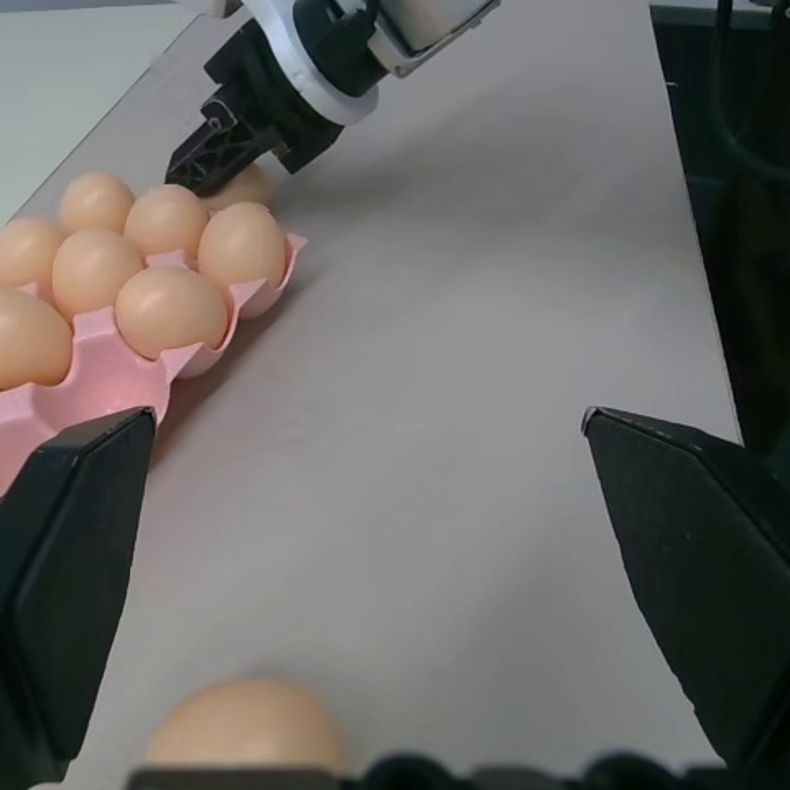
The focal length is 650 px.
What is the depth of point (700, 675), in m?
0.075
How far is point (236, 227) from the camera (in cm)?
28.1
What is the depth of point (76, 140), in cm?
45.5
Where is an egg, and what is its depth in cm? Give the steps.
Pixel: (9, 341)
Edges: (8, 288), (8, 387)
Size in pixels = 387 − 288 = 99 px
True size ≈ 3.9 cm
Distance from the camera = focal length × true size / size in pixels = 650 × 3.9 / 99 = 25.6 cm
